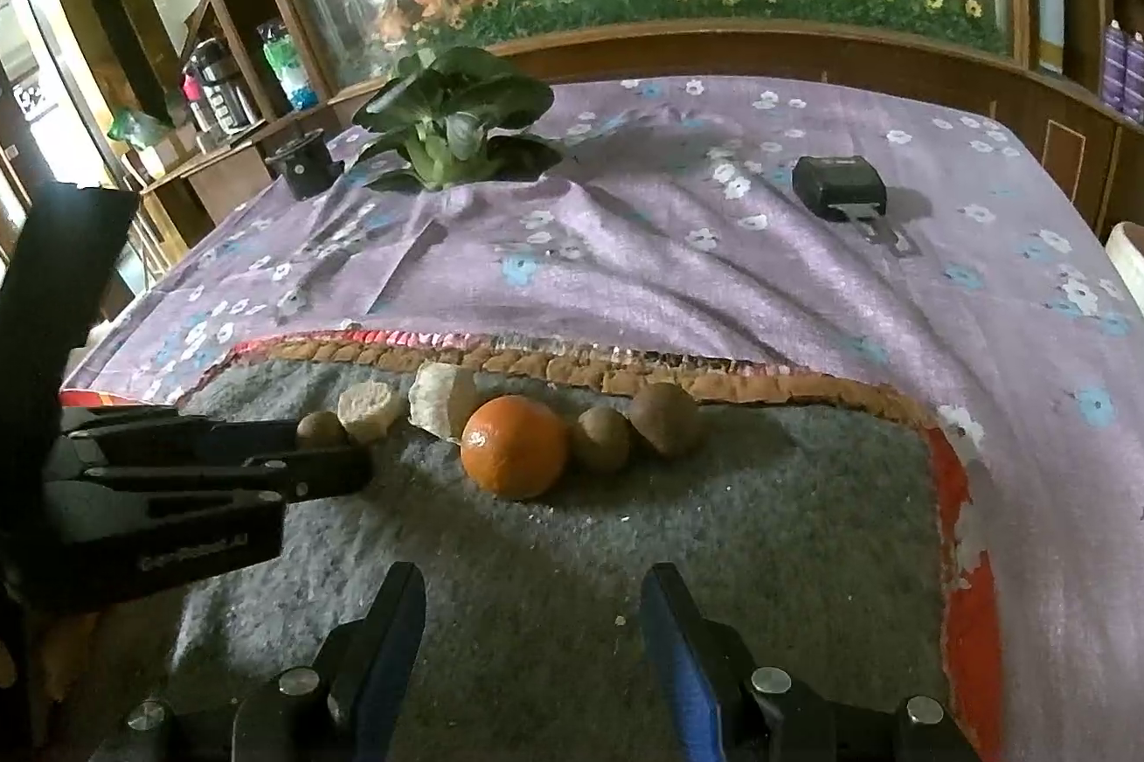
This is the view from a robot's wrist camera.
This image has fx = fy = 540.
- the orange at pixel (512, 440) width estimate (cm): 3.4
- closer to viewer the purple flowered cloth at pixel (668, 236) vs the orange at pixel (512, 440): orange
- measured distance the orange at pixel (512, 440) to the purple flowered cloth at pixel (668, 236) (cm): 17.2
